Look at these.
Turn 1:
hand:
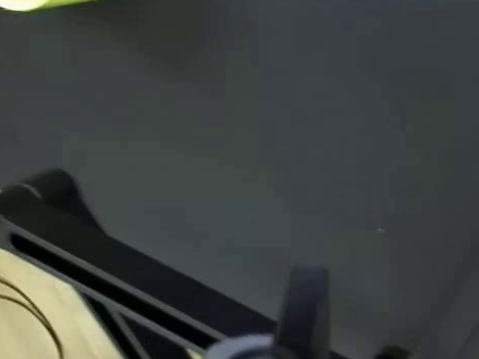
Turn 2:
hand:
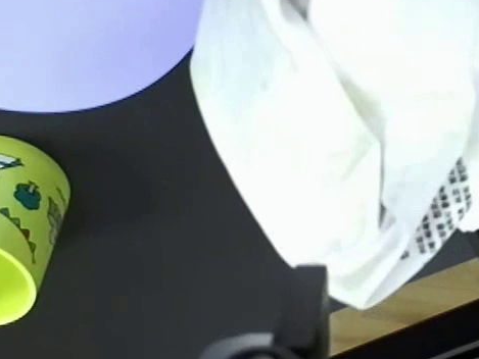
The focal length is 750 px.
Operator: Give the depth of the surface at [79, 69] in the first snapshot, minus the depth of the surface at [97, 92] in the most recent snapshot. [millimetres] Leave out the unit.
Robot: 91
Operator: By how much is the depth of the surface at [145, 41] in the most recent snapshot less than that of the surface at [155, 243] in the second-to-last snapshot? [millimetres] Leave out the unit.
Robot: 139
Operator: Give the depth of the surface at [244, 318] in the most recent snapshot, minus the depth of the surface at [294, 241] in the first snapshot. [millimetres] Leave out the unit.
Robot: 108
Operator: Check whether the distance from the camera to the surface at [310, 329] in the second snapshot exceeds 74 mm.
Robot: Yes.
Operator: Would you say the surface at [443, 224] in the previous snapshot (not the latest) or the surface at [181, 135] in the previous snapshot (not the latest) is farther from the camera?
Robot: surface at [181, 135] in the previous snapshot (not the latest)
